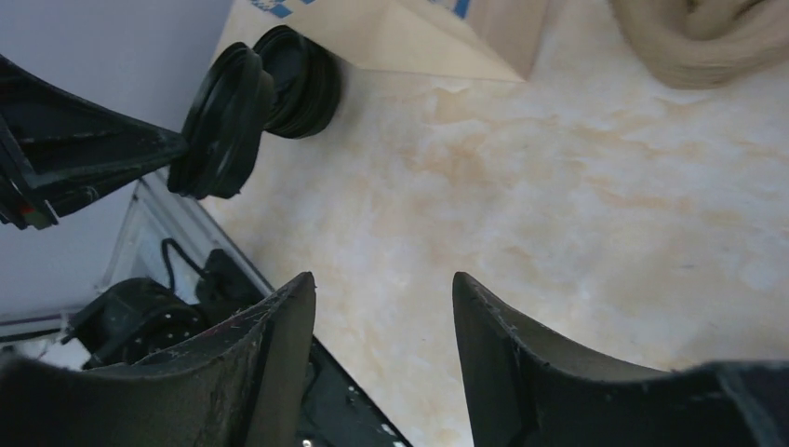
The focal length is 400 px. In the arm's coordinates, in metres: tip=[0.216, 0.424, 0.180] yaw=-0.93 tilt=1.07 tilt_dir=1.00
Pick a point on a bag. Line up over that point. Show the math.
Bag: pixel (445, 37)
Where the gripper would land: (511, 274)
Gap right in the image: about -0.022 m
Gap up in the image: about 0.153 m
Image right, in the arm's axes = (cos(yaw), sin(yaw)) = (cos(-0.93), sin(-0.93)) = (0.598, -0.802)
Image up, in the arm's axes = (-sin(yaw), cos(yaw)) = (0.802, 0.598)
Move = gap right * image right + gap up * image up = -0.022 * (0.598, -0.802) + 0.153 * (0.802, 0.598) = (0.110, 0.109) m
Goal = tip + move = (0.216, 0.424) + (0.110, 0.109) = (0.326, 0.533) m
Length of the move = sqrt(0.110^2 + 0.109^2) = 0.155 m
Lined up before the move (within 0.02 m)? 0.155 >= 0.02, so no
